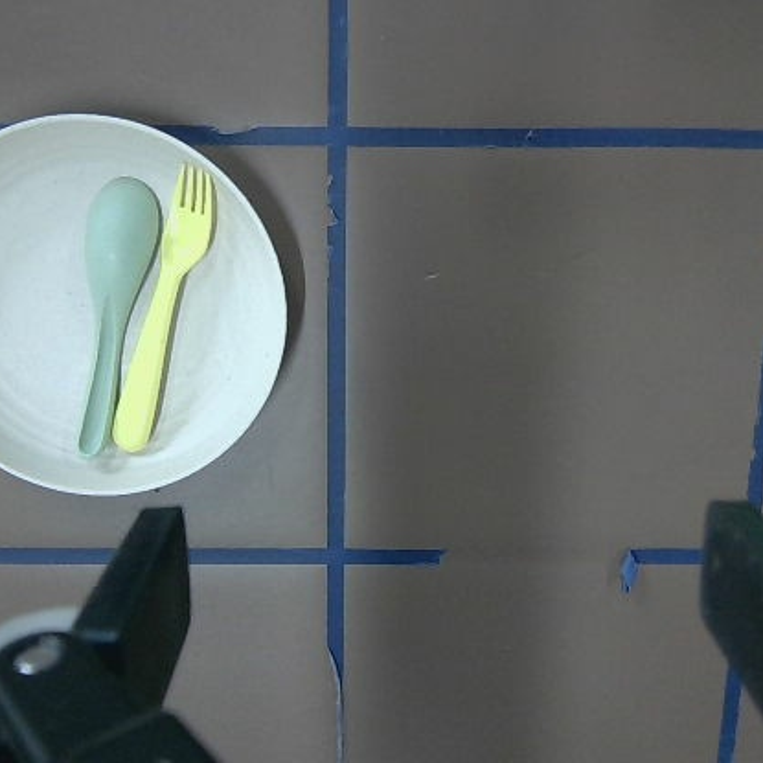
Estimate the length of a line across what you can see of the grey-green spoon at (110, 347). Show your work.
Physical size ≈ 14.8 cm
Edges: (99, 452), (129, 176)
Apparent size = √((129 - 99)² + (452 - 176)²) = 278 px
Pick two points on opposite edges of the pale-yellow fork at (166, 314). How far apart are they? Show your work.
Physical size ≈ 15.5 cm
Edges: (132, 451), (204, 169)
Apparent size = √((204 - 132)² + (451 - 169)²) = 291 px
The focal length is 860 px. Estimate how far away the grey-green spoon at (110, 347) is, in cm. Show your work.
Distance from the camera = focal length · physical size / apparent size = 860 · 14.8 / 278 = 45.8 cm
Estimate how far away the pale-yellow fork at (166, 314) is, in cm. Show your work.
Distance from the camera = focal length · physical size / apparent size = 860 · 15.5 / 291 = 45.8 cm
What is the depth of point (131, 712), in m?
0.084
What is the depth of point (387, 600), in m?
0.499
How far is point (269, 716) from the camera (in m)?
0.514
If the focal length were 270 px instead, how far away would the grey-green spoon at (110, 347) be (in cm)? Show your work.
Distance from the camera = focal length · physical size / apparent size = 270 · 14.8 / 278 = 14.4 cm
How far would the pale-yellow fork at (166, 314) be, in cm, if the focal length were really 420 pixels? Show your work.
Distance from the camera = focal length · physical size / apparent size = 420 · 15.5 / 291 = 22.4 cm
